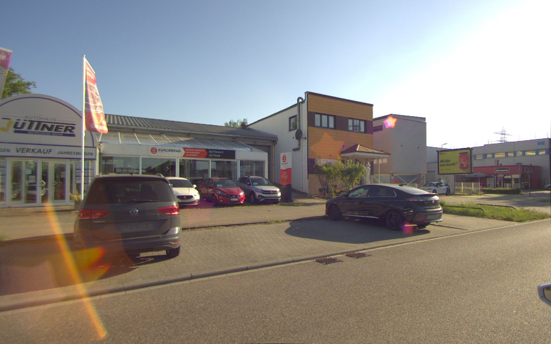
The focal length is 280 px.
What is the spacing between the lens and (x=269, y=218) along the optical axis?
1077cm

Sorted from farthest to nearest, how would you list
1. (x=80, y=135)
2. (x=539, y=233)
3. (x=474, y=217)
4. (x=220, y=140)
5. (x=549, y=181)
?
(x=549, y=181) → (x=220, y=140) → (x=80, y=135) → (x=474, y=217) → (x=539, y=233)

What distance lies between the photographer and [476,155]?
2568 inches

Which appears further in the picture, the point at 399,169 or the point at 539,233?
the point at 399,169

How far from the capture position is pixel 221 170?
1110 inches

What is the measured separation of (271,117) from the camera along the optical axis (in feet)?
96.7

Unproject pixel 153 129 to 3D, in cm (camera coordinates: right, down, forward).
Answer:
(-1018, -350, 2314)

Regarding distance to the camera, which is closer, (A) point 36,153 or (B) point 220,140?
(A) point 36,153

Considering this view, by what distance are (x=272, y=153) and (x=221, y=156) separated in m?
10.2

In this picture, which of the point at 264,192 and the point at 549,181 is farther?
the point at 549,181

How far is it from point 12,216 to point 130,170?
40.5 feet

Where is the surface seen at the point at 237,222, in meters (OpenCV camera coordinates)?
(-1.42, 1.63, 9.93)

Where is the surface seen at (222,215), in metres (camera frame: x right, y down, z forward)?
(-2.30, 1.66, 11.80)

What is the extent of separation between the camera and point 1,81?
11.1 meters

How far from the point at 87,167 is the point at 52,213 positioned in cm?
293

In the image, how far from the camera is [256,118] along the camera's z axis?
32.3m

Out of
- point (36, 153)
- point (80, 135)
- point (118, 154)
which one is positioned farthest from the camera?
point (118, 154)

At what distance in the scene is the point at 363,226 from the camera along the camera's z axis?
990 centimetres

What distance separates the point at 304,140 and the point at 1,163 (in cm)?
1900

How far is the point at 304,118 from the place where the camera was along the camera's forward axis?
24.6m

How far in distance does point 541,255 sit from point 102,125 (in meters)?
15.5

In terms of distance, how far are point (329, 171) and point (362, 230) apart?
12.2 metres

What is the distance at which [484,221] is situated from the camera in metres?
11.0
